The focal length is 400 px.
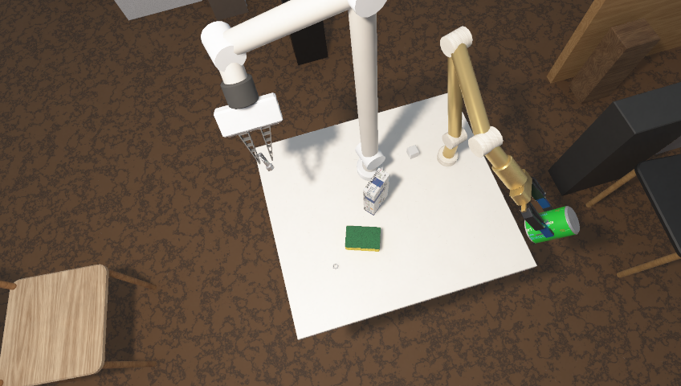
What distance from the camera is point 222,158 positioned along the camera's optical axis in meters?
2.420

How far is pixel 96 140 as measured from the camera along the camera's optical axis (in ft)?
8.299

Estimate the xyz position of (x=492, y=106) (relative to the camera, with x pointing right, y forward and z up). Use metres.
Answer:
(0.916, 2.427, 0.520)

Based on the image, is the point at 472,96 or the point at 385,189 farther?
the point at 385,189

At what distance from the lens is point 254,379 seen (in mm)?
1943

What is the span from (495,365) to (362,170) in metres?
1.228

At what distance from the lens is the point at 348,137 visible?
1.440 meters

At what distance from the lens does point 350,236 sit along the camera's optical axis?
126.3 centimetres

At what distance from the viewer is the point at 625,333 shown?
1910 millimetres

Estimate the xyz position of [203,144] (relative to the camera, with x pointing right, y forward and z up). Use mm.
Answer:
(-837, 2465, 297)

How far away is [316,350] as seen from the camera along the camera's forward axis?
6.479ft

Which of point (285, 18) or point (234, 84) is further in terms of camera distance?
point (234, 84)

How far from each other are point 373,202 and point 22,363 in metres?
1.556

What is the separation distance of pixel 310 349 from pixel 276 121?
1.401 meters

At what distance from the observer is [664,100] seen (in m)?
1.623

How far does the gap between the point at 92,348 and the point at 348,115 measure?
5.708ft

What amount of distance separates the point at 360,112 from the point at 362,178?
1.257 feet

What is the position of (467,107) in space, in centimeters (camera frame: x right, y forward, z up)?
(30.0, 95.0, 20.2)

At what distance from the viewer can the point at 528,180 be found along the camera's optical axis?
991mm

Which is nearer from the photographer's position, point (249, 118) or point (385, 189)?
point (249, 118)

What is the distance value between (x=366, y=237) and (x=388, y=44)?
1.807m

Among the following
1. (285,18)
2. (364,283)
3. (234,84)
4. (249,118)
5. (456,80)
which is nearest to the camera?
(285,18)

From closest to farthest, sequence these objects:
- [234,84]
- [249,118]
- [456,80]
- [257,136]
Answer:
[234,84]
[249,118]
[456,80]
[257,136]
